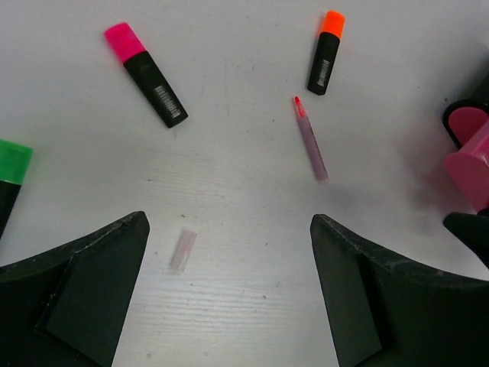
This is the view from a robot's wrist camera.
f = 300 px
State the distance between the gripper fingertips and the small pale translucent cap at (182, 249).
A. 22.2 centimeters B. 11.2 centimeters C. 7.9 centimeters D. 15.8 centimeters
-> D. 15.8 centimeters
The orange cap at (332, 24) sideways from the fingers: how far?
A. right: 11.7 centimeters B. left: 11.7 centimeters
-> A. right: 11.7 centimeters
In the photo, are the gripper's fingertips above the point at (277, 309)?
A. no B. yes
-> B. yes
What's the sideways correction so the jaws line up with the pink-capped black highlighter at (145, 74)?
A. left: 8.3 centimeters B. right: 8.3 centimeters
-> A. left: 8.3 centimeters
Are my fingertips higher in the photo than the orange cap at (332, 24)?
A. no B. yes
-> A. no
